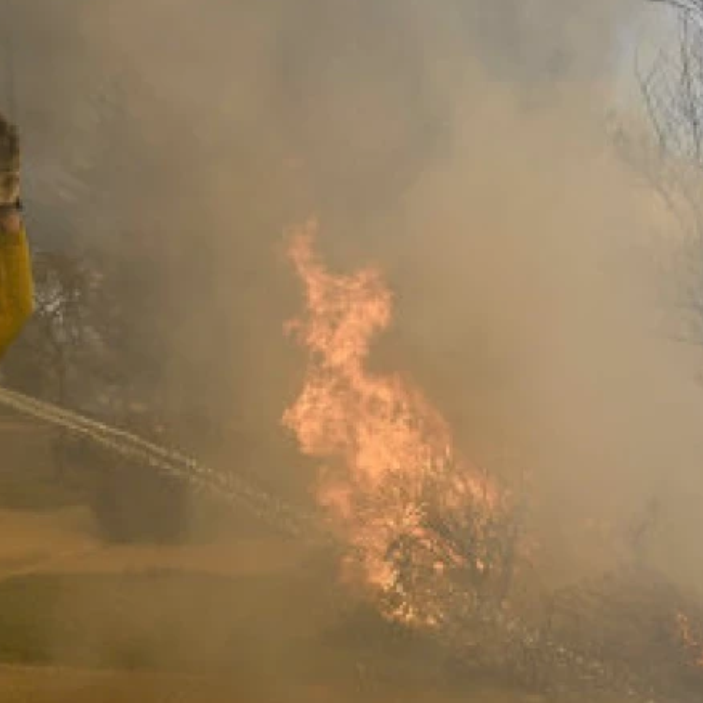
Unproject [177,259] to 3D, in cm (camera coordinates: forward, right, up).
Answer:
(907, -151, 80)

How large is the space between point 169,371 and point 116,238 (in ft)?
4.95

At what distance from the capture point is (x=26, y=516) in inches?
332

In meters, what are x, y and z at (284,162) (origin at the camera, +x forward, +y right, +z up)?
(7.13, -0.45, 1.26)

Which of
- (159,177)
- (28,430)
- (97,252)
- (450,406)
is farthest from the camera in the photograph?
(28,430)

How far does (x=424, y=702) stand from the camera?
13.5 feet

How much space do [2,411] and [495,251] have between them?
12.7 meters

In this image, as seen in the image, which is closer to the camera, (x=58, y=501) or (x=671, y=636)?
(x=671, y=636)

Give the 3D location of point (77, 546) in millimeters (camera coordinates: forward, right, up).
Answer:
(7310, -1953, -1388)

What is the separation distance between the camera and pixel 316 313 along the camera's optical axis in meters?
6.67

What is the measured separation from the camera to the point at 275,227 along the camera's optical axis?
7135mm

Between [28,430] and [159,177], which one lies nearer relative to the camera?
[159,177]

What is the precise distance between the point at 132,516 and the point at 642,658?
4.19 m

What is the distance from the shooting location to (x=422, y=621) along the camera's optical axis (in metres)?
4.75

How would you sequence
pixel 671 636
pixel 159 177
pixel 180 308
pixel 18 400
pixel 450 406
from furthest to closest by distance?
pixel 180 308
pixel 159 177
pixel 450 406
pixel 671 636
pixel 18 400

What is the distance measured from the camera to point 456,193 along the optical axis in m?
7.18

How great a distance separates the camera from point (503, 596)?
196 inches

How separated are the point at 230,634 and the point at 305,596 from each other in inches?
29.7

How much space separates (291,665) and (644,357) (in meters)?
4.15

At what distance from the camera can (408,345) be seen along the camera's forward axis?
21.5ft

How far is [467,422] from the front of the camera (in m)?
6.34

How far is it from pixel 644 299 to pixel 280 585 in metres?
3.44

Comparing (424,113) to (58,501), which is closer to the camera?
(424,113)
